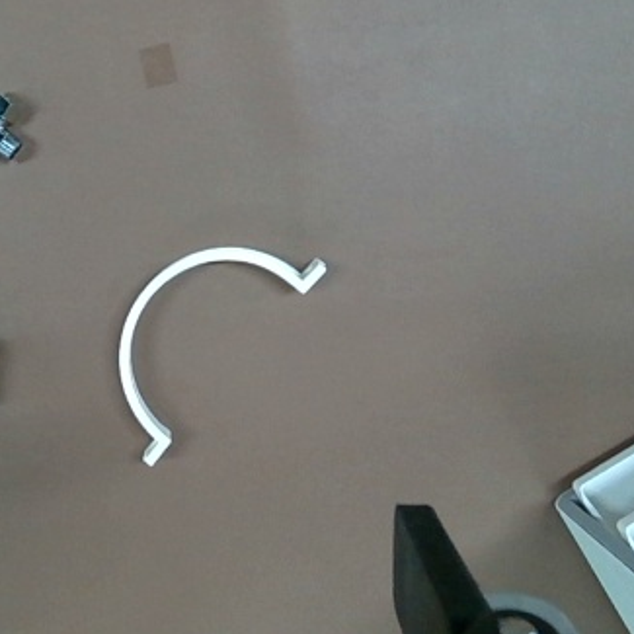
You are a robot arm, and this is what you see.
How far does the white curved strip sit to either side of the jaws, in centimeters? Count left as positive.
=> -1.0
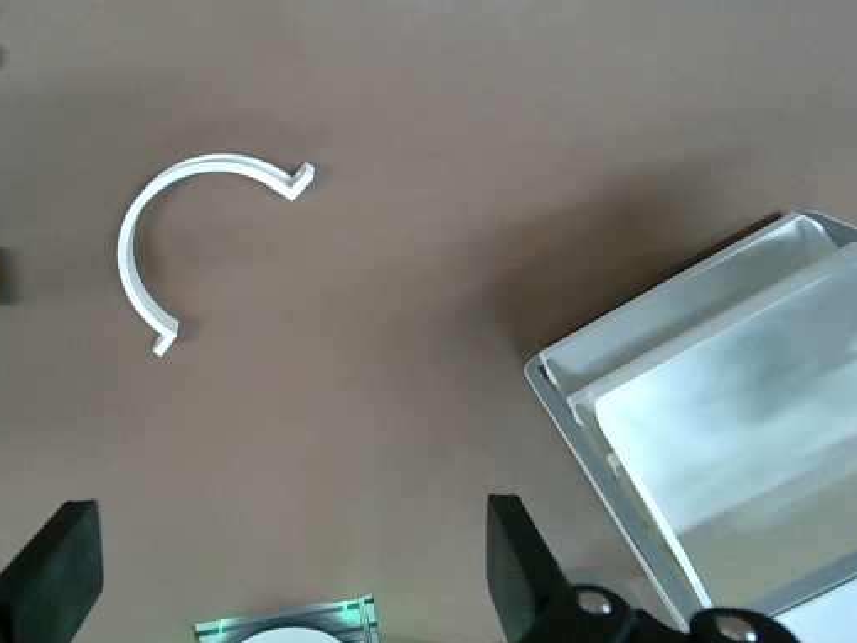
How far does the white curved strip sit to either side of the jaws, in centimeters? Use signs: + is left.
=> 2.9
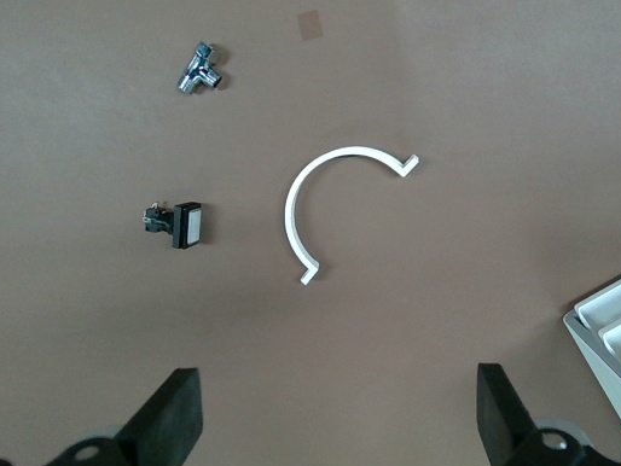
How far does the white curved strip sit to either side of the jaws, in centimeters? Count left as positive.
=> -4.3
